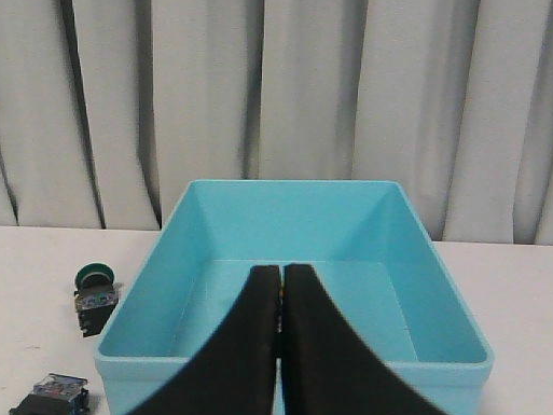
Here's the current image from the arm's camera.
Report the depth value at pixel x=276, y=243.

About 24.5 inches from the camera.

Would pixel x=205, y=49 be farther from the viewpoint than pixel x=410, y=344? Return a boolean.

true

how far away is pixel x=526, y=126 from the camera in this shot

Its depth is about 24.6 inches.

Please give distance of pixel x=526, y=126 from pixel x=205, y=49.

My estimate is 15.2 inches.

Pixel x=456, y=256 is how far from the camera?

That's 25.8 inches.

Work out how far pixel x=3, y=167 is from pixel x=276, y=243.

Estimated: 14.7 inches.

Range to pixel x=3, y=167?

Maybe 27.3 inches.

